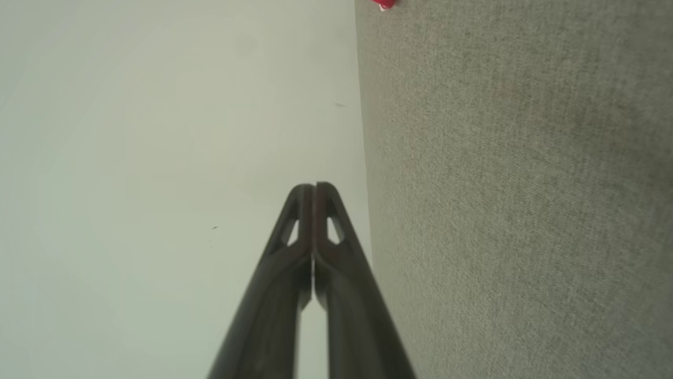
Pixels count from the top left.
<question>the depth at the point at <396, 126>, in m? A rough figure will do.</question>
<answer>0.25 meters.</answer>
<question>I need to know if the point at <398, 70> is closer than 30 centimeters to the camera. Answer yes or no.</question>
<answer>Yes.</answer>
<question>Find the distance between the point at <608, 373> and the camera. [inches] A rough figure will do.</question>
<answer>4 inches.</answer>
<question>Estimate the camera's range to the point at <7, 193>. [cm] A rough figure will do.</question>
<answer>54 centimeters.</answer>
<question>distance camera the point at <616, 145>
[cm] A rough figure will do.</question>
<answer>9 centimeters.</answer>
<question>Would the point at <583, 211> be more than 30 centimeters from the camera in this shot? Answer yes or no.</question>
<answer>No.</answer>
